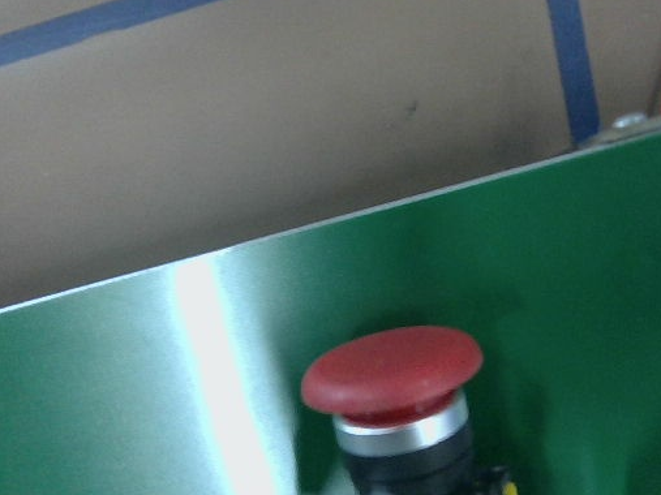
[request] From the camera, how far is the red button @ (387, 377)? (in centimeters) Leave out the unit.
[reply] 12.7
